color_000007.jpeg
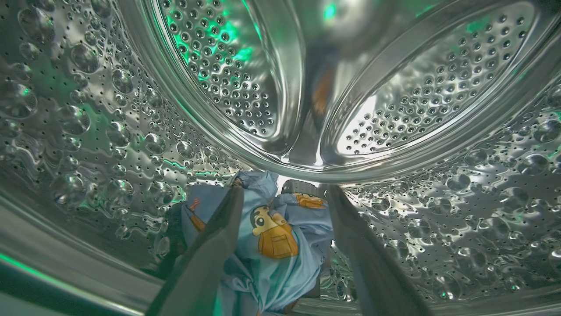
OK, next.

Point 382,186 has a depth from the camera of 25.9 cm.
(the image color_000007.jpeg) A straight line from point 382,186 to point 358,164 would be 4.2 cm long.
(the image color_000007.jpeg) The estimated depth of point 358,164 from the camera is 28.5 cm.
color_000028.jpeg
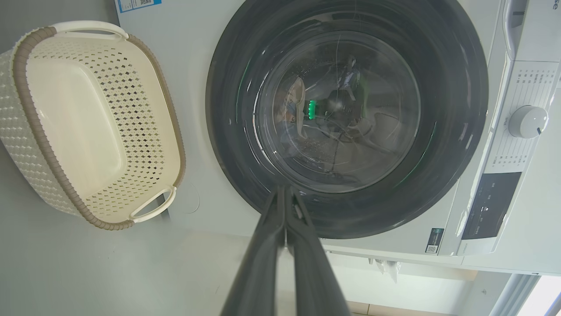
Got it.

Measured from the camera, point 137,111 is 38.1 cm away.
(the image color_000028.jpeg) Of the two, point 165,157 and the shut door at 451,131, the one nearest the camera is the shut door at 451,131.
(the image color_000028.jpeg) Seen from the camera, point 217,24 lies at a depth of 32.7 cm.
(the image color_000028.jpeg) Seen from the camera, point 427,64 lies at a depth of 29.3 cm.
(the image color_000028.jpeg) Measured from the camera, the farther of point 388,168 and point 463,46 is point 388,168.
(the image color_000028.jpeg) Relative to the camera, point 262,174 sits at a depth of 41.5 cm.
